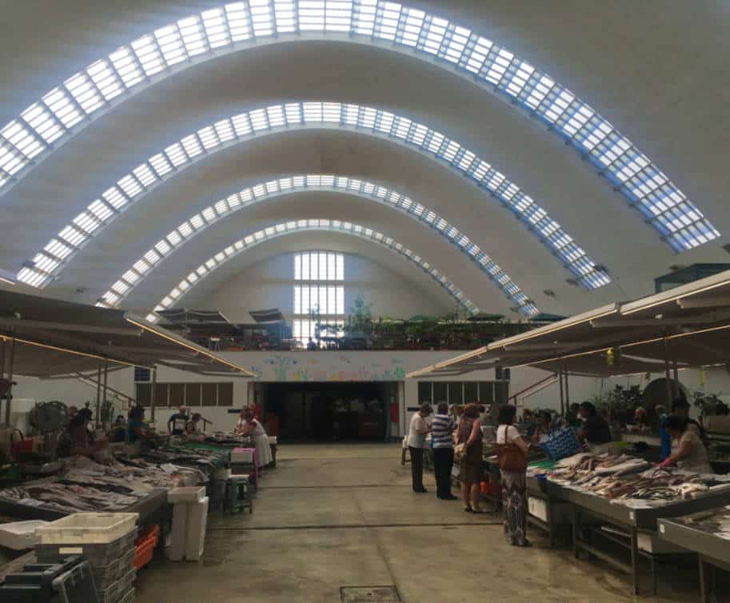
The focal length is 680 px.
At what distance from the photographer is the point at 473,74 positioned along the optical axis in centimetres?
2678

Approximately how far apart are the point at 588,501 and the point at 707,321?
8.50 feet

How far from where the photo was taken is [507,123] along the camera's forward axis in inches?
1123

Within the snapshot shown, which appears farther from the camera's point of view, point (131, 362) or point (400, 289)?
point (400, 289)

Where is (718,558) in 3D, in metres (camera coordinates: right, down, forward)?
(2.20, 1.60, 4.22)

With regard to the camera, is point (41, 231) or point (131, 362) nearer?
point (131, 362)

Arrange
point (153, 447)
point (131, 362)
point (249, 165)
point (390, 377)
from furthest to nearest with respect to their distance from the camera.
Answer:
point (249, 165) → point (390, 377) → point (131, 362) → point (153, 447)

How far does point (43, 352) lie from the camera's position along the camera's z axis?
12.2 m

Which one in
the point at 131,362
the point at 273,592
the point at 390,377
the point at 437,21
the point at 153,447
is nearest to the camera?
the point at 273,592

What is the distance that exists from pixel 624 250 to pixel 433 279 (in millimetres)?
25024

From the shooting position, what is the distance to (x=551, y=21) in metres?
21.5

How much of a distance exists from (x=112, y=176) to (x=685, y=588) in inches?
1190

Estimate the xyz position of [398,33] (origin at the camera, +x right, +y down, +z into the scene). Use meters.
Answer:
(1.28, -10.17, 25.77)

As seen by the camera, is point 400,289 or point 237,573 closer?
point 237,573

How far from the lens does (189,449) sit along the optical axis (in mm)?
11305

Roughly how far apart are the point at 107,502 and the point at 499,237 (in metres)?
36.9

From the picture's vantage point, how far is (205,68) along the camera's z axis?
25828 mm

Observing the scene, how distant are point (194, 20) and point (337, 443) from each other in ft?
57.2

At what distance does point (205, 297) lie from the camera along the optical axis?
57.6m

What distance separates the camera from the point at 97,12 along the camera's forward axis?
20359 mm

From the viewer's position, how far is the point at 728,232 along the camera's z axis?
2611cm

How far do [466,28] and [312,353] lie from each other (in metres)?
14.9

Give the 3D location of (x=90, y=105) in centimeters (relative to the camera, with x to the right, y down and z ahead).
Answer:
(-1064, -758, 2630)
